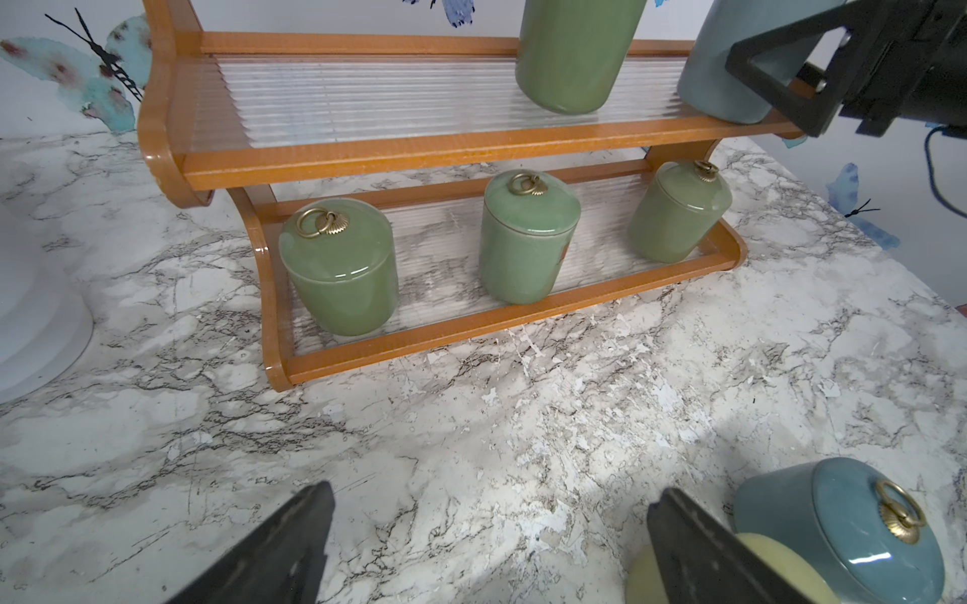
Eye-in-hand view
How far laterally do the gripper fingers have to travel to be aligned with the yellow-green canister seen at column 686, row 202 in cm? Number only. Use signs: + is right. +18.8
How far must the fingertips go to be at the green canister seen at column 337, row 250 in cm? Number only. 18.5
The yellow-green canister seen at column 686, row 202: still ahead of the fingertips after they advance 20 cm in the direction they face? Yes
